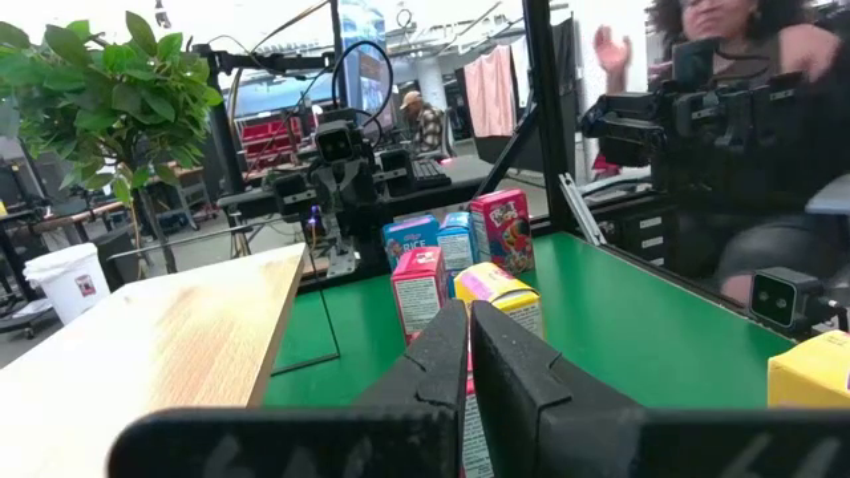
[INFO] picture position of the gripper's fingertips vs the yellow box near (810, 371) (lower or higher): higher
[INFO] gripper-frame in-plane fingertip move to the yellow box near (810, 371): right: 5.9 inches; down: 2.2 inches
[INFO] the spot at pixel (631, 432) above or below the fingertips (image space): below
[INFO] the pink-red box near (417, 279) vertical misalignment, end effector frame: down: 4.3 inches
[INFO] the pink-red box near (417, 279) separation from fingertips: 11.1 inches
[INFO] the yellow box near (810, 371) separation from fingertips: 6.7 inches
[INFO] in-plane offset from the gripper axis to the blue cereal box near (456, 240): right: 0.8 inches; down: 4.4 inches
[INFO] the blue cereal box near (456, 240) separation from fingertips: 15.2 inches
